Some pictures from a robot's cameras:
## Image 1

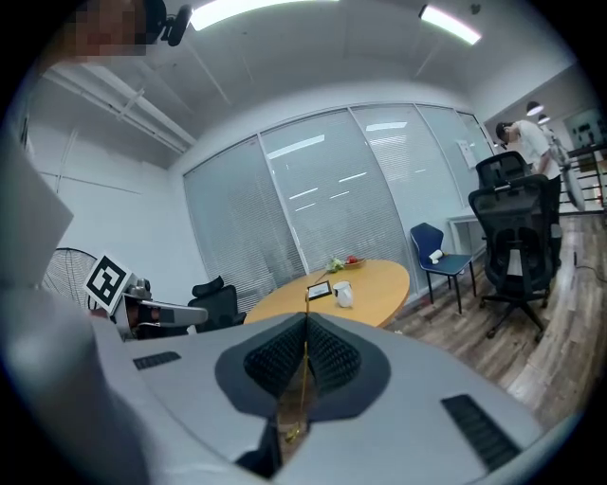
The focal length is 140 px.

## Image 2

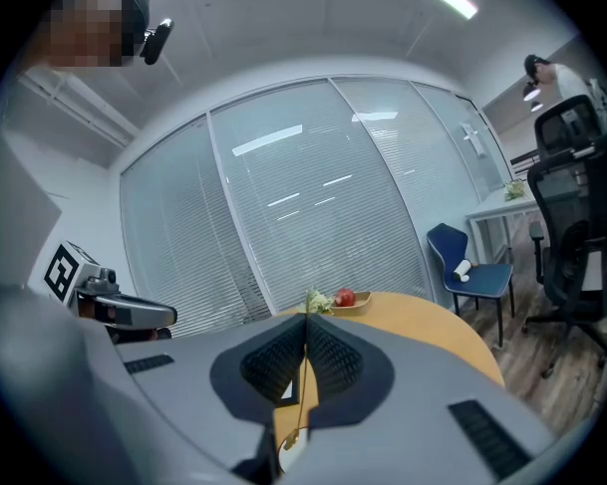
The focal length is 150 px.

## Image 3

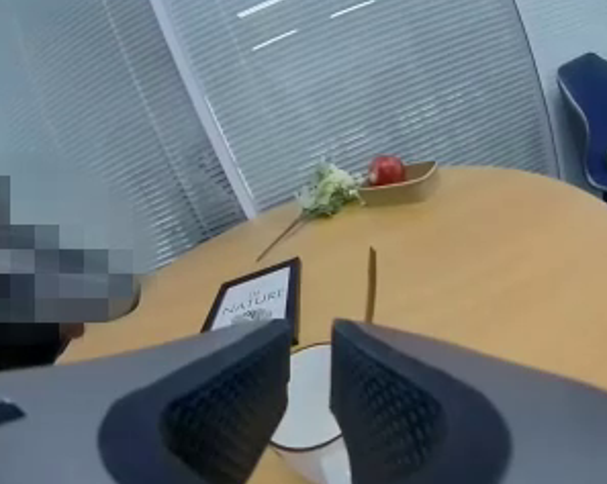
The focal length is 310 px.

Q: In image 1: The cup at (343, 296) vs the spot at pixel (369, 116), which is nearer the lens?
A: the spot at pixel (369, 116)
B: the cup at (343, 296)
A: B
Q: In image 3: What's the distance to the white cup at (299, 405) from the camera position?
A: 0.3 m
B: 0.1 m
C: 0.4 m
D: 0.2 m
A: D
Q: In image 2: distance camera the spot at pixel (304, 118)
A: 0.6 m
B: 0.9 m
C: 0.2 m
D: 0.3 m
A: B
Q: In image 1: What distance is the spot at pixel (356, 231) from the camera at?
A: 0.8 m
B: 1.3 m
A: B
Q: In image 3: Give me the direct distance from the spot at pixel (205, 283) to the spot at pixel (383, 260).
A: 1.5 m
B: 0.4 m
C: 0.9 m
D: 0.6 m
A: B
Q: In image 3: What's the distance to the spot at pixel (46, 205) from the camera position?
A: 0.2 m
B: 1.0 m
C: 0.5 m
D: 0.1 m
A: B
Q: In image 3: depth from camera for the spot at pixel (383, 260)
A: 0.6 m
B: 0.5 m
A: B
